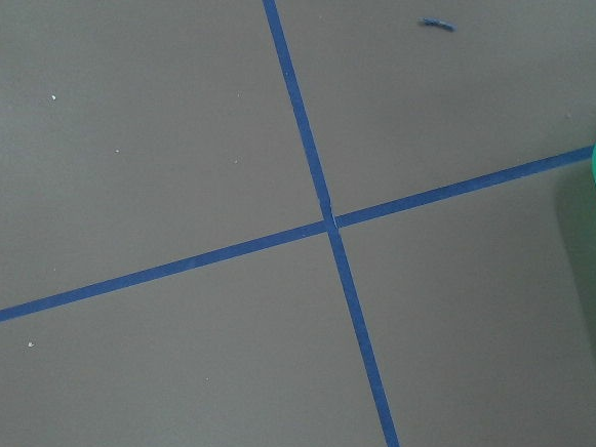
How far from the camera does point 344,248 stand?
0.39 meters

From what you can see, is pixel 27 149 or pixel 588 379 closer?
pixel 588 379

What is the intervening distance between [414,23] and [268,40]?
0.12 meters

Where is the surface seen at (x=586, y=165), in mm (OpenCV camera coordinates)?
(227, -46, 378)

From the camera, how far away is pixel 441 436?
0.38 meters

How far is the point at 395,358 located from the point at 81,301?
267 millimetres

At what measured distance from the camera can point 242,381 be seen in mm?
393

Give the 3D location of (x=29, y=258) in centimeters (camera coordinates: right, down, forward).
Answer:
(-23.2, 3.1, 40.8)

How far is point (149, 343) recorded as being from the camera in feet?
1.31

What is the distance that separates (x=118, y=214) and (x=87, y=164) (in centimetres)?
5.1

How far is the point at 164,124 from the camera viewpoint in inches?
15.86

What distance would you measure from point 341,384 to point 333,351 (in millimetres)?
28

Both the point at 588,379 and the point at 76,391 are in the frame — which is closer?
the point at 588,379

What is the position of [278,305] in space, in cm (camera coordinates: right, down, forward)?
(-1.6, 6.7, 39.2)

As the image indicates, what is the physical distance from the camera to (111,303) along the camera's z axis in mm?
402

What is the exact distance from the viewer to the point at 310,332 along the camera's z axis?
0.39 meters

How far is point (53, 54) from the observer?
41.1cm

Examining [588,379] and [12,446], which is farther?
[12,446]

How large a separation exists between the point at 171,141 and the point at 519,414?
1.177 feet

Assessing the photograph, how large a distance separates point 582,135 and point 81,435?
0.48m

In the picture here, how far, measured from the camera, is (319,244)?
0.39 m
